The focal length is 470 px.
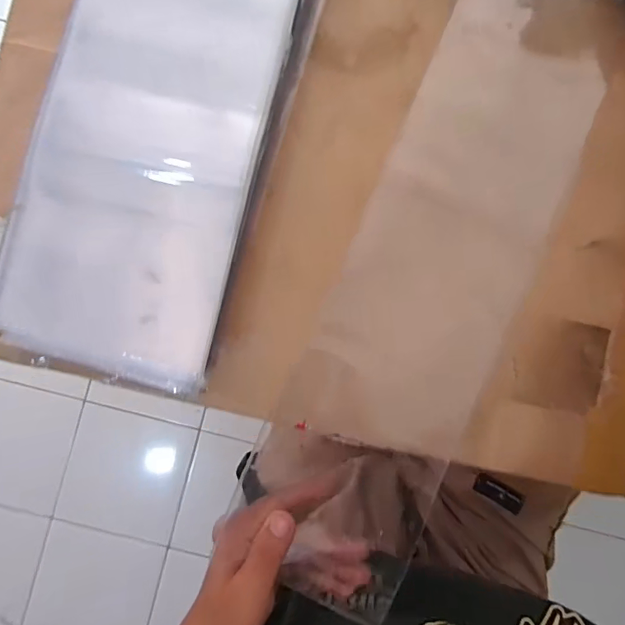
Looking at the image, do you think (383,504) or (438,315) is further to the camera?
(383,504)

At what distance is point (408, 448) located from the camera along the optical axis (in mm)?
312

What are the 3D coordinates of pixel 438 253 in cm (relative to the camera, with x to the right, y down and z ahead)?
(8.4, -3.9, 31.3)

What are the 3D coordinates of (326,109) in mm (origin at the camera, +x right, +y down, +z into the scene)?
(9, -136, 311)

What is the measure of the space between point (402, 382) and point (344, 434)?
0.052 metres

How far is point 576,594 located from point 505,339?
583 millimetres

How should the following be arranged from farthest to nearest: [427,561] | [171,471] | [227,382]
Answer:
[171,471] → [427,561] → [227,382]

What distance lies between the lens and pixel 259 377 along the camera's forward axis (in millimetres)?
299

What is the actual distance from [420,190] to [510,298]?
9.3 centimetres

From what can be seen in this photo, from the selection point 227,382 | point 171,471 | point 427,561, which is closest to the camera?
point 227,382

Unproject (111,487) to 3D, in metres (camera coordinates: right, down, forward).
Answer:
(-0.597, 0.520, 1.371)

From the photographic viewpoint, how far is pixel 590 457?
12.29 inches

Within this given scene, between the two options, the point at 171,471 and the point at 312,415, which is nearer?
the point at 312,415

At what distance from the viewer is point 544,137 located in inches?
12.42

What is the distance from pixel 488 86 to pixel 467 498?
0.385m

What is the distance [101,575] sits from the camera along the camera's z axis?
4.467 ft

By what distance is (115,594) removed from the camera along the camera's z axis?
138.4cm

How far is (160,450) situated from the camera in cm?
146.4

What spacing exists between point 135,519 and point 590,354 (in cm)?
146.8

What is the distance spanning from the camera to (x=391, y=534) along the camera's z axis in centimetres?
47.6

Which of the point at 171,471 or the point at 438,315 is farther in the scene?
the point at 171,471

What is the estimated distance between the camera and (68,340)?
0.849 feet

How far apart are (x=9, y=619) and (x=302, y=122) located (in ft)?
4.968
